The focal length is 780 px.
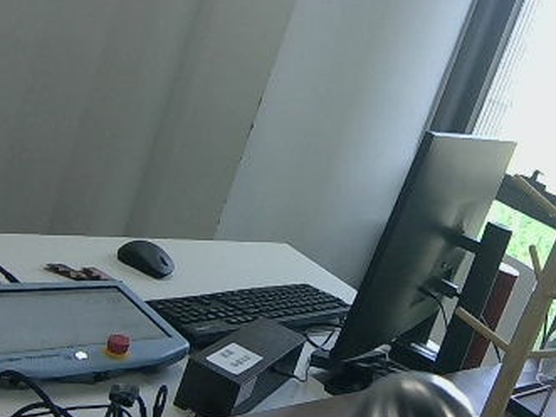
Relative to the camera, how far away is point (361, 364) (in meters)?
1.258

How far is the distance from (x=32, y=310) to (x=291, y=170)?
1593mm

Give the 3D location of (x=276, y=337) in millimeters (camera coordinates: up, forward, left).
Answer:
(-192, 1189, 1)

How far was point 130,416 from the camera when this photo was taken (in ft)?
2.929

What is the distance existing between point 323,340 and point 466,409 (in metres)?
1.273

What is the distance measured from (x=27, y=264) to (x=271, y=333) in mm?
419

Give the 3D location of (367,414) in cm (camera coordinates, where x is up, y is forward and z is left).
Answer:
(-3.6, 13.9, -1.6)

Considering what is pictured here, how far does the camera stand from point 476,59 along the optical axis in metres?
3.026

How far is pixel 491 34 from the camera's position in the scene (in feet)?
9.807

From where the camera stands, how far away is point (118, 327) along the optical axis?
1139mm

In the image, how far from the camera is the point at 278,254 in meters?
1.800

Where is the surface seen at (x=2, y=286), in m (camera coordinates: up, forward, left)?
(-0.108, 1.141, 0.381)

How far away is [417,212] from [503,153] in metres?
0.342

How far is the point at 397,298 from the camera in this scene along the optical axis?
1.087 meters

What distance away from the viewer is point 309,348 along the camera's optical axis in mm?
1352

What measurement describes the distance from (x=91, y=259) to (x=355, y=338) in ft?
1.947

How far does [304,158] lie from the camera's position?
2.663 metres
